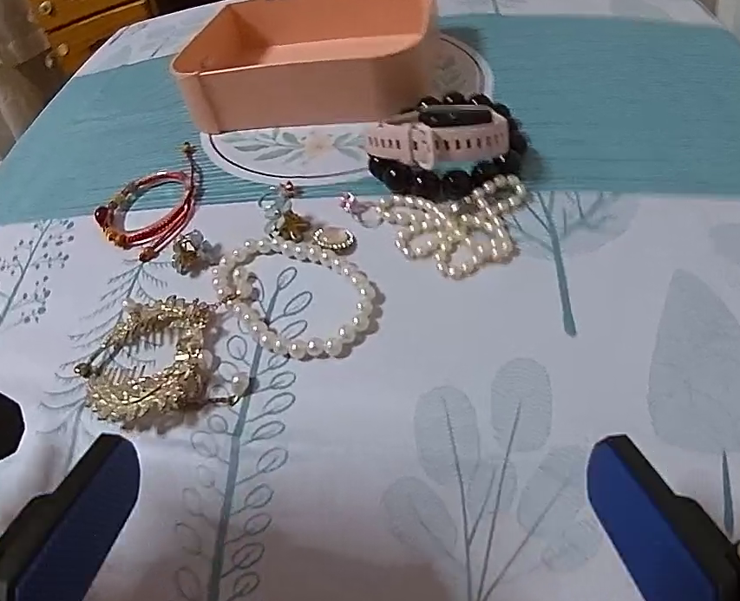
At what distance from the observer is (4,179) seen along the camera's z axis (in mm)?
376

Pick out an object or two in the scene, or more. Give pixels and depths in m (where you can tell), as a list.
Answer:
- pearl strand (462, 228)
- pearl bracelet (296, 290)
- peach box (311, 68): 0.288 m
- black bead bracelet (451, 184)
- gold hair comb (155, 363): 0.230 m
- red cord bracelet (148, 209)

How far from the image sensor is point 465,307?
8.67 inches

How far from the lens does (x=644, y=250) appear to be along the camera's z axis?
22.2 cm

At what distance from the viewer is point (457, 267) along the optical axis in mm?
233

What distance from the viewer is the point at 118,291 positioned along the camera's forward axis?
26.2 centimetres

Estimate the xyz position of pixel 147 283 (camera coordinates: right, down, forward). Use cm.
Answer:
(-11.6, -0.9, 26.2)

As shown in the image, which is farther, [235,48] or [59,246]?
[235,48]

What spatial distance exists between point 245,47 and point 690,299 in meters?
0.384

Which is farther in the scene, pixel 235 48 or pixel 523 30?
pixel 235 48

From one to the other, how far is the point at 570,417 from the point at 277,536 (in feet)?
0.375

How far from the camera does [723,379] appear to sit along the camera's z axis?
177mm

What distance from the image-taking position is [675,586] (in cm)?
6.8

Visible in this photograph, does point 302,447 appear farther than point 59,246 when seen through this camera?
No

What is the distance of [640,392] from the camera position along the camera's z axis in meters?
0.183

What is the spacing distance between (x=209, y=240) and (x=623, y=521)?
0.240 m

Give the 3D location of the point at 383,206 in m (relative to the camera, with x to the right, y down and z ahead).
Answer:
(0.007, -0.047, 0.262)

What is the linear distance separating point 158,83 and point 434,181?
300 mm
